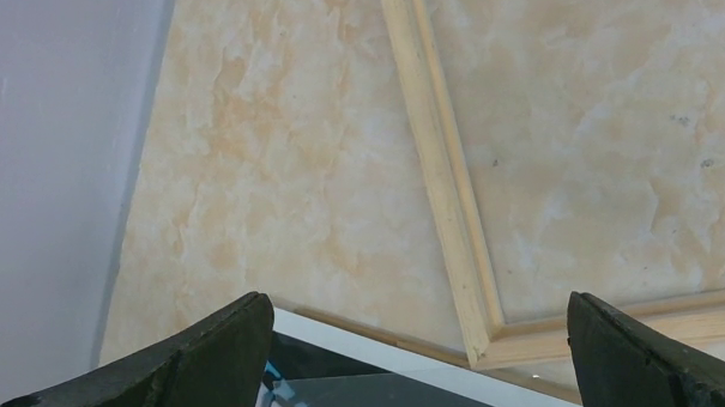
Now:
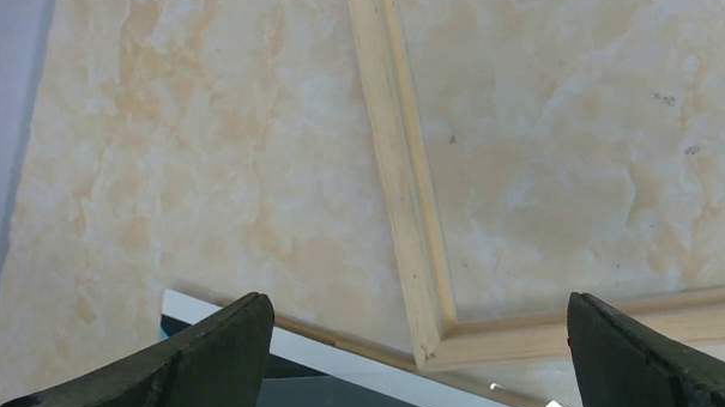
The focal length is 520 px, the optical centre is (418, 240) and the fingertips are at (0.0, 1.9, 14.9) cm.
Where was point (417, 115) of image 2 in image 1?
[459, 143]
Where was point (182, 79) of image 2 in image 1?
[264, 121]
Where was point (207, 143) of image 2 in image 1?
[285, 174]
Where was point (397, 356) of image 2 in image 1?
[452, 354]
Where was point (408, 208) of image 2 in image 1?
[455, 226]
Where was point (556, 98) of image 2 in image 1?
[584, 124]
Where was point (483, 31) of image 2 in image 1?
[518, 70]
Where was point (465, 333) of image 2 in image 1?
[511, 334]
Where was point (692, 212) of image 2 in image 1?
[710, 218]
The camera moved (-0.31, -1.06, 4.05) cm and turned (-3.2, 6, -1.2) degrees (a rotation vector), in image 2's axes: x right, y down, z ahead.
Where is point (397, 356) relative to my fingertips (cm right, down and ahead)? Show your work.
Same point in image 1: (452, 354)
Lens distortion: small
Corrected for the turn = (452, 354) rotated by (3.2, -6, 1.2) degrees = (395, 324)
Parallax in y = 324 - 356 = -32 px
Pixels from centre = 324 - 240 = 84 px
Depth = (focal length · move down - pixels from centre · move ahead) / parallax = (520 · (-1.06) - 84 · 4.05) / (-32) = (-551.2 - 340.2) / (-32) = -891.4 / (-32) = 27.9 cm
Right of the camera = (x - centre x) · depth / focal length = (397 - 418) · 27.9 / 520 = -1.1 cm
Down from the camera = (y - centre y) · depth / focal length = (356 - 240) · 27.9 / 520 = 6.2 cm
From the fingertips = (right, down, depth) - fingertips = (-1.1, 6.2, 27.9) - (0.0, 1.9, 14.9) = (-1.1, 4.3, 13.0) cm
Would closing now pinch that exact spot? no
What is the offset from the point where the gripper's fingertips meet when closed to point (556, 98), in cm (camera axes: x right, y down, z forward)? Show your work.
Same point in image 1: (584, 124)
Lens distortion: small
Corrected for the turn = (584, 124) rotated by (3.2, -6, 1.2) degrees = (530, 100)
Parallax in x = 530 - 556 = -26 px
Pixels from centre = 530 - 418 = 112 px
Depth = (focal length · move right - pixels from centre · move ahead) / parallax = (520 · (-0.31) - 112 · 4.05) / (-26) = (-161.2 - 453.6) / (-26) = -614.8 / (-26) = 23.6 cm
Right of the camera = (x - centre x) · depth / focal length = (556 - 418) · 23.6 / 520 = 6.3 cm
Down from the camera = (y - centre y) · depth / focal length = (98 - 240) · 23.6 / 520 = -6.4 cm
From the fingertips = (right, down, depth) - fingertips = (6.3, -6.4, 23.6) - (0.0, 1.9, 14.9) = (6.3, -8.3, 8.7) cm
Would closing now pinch that exact spot? no
